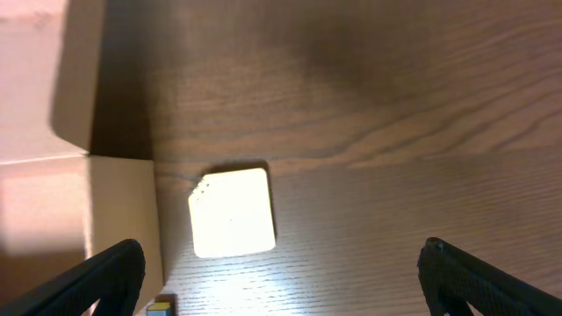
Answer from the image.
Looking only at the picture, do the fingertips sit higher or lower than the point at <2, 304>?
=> higher
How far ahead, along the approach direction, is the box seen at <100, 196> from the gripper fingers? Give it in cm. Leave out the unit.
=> 10.6
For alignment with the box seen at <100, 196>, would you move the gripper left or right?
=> left
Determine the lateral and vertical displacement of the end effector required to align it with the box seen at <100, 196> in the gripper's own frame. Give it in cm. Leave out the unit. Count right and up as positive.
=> -13.3, -4.3
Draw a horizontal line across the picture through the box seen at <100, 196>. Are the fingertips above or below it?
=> below
